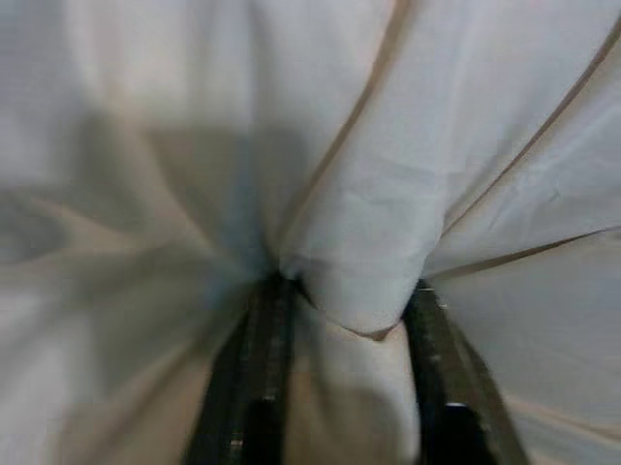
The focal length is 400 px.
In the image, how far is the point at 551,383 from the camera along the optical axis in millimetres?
88

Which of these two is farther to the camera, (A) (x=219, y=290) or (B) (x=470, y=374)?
(A) (x=219, y=290)

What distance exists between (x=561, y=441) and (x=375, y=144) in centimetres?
7.5

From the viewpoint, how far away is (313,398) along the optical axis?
3.16 inches

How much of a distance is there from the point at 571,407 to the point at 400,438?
4.5 centimetres

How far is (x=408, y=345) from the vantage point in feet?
0.256

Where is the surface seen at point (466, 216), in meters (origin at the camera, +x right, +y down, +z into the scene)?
(0.034, -0.003, 0.089)

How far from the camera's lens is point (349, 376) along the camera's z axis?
0.078 m

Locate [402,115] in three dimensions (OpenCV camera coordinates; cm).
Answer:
(1.6, -2.1, 7.2)

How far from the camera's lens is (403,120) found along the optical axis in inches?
2.83

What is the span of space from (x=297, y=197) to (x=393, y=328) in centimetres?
3.3

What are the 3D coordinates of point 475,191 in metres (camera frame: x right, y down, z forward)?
(0.036, -0.009, 0.087)

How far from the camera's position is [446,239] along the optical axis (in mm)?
84

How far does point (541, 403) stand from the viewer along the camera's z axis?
0.086 m

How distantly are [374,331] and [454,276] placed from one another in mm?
21

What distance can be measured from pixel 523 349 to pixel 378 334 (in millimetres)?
35

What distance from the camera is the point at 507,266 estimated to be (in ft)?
0.308

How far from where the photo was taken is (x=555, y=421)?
0.084 m
